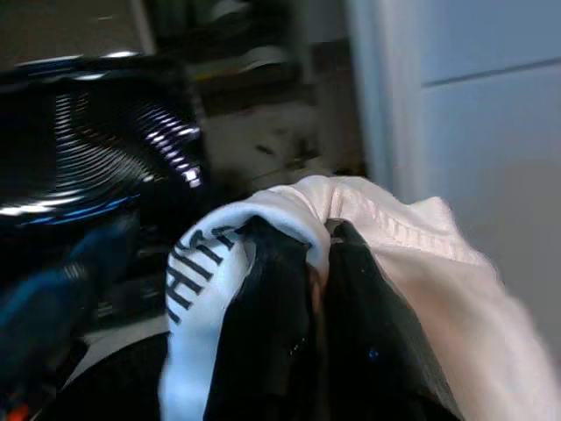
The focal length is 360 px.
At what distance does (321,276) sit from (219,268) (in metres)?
0.032

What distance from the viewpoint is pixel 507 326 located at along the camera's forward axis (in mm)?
92

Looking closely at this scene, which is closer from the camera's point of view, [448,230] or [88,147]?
[448,230]

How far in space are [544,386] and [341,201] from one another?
73 millimetres

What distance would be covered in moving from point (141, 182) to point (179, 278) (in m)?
0.666

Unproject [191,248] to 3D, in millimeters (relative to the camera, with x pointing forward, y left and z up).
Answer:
(99, 25, -12)

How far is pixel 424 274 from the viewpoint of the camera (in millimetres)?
105

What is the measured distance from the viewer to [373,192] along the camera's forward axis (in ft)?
0.450

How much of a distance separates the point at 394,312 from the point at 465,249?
7.7cm

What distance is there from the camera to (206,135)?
2.533ft

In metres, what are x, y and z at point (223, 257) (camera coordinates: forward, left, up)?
(0.093, 0.015, -0.013)

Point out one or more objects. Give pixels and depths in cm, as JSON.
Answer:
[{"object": "white shirt", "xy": [282, 212], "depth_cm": 8.2}]

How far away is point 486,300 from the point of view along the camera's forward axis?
0.098 metres

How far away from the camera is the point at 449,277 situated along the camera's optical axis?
0.105 metres

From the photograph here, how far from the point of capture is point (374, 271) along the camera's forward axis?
0.227 feet

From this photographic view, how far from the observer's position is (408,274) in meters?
0.105

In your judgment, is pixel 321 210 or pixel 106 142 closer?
pixel 321 210

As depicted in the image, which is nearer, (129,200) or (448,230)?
(448,230)
